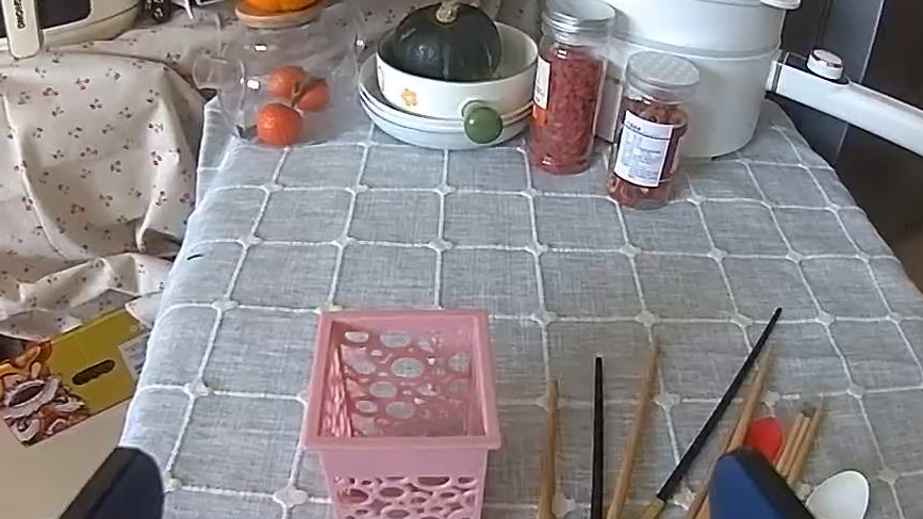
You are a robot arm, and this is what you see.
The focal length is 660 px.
[request] For a 5.7 centimeters opening, is the green squash at (447, 39) narrow enough? Write 1 for yes and 0 for no.
[reply] 0
[request] quick check: the green squash at (447, 39) or the long wooden chopstick at (547, 467) closer to cam?
[reply] the long wooden chopstick
[request] Give me the depth of the white spoon. No need to be exact.
[reply] 30 centimeters
